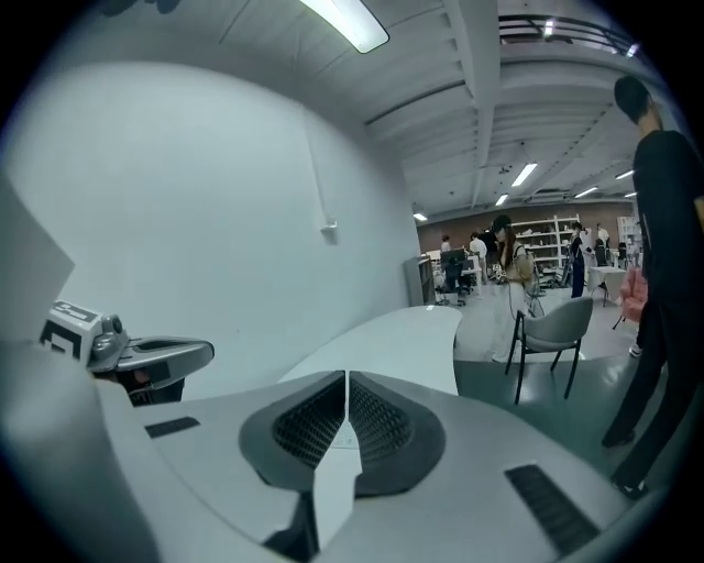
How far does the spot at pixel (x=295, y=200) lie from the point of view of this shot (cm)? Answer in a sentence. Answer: The spot at pixel (x=295, y=200) appears at a camera distance of 67.3 centimetres.
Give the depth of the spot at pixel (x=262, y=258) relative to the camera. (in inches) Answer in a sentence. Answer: The spot at pixel (x=262, y=258) lies at roughly 21.9 inches from the camera.
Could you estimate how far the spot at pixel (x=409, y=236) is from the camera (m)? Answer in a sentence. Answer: The spot at pixel (x=409, y=236) appears at a camera distance of 1.944 metres.
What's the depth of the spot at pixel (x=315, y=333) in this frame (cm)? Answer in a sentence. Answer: The range from the camera to the spot at pixel (x=315, y=333) is 72.4 centimetres.
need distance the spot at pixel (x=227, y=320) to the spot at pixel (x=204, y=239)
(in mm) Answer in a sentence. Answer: The Euclidean distance from the spot at pixel (x=227, y=320) to the spot at pixel (x=204, y=239) measures 261 millimetres.
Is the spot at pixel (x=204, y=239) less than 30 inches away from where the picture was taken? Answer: yes
